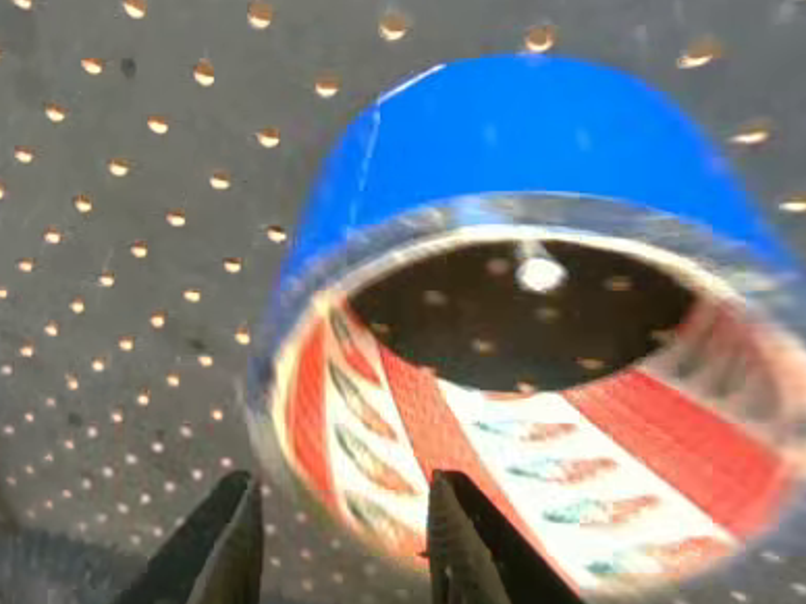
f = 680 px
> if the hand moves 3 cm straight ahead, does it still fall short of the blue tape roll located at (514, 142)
No
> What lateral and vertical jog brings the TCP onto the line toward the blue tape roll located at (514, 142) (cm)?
Right: 2.3 cm; up: 4.5 cm
